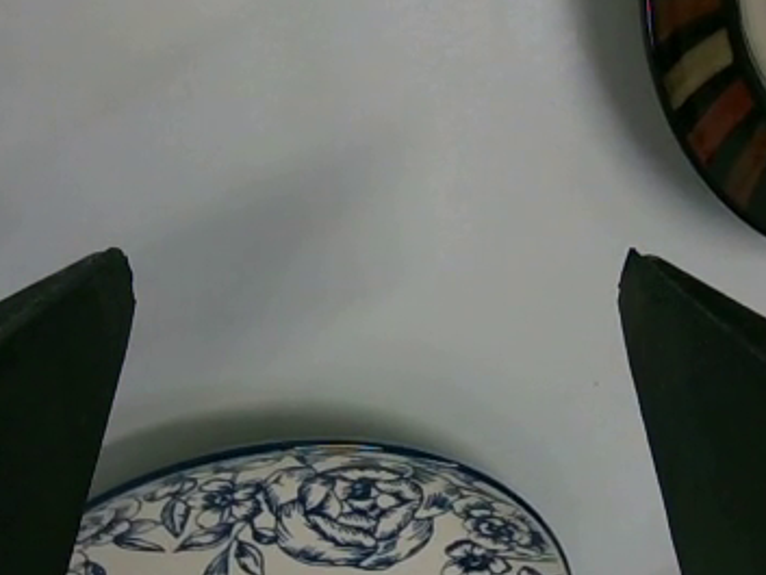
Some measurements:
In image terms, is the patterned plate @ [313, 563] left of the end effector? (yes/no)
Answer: Yes
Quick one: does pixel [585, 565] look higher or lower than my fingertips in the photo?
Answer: Lower
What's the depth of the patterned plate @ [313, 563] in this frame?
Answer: 293mm
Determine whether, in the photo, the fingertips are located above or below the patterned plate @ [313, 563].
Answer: Above
